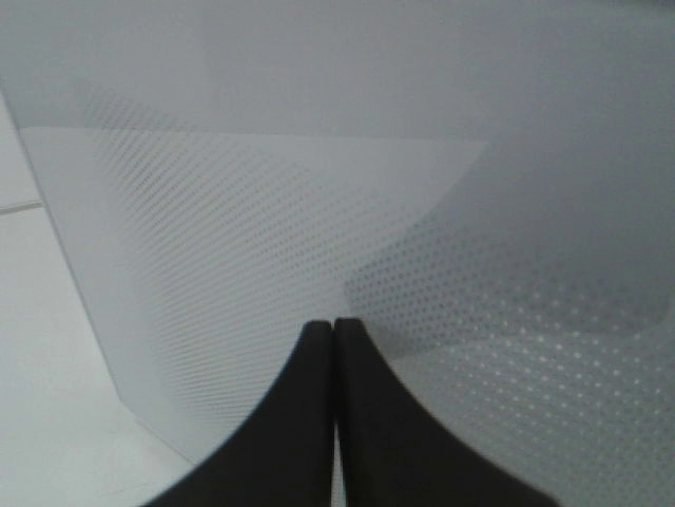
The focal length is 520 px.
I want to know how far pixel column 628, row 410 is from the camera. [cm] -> roughly 9.2 cm
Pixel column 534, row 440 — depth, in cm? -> roughly 10.7 cm
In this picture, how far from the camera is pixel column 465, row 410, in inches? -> roughly 4.5 in
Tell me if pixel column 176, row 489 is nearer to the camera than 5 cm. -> no
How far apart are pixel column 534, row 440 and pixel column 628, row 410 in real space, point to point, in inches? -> roughly 0.8 in
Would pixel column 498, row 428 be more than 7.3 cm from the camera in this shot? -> yes
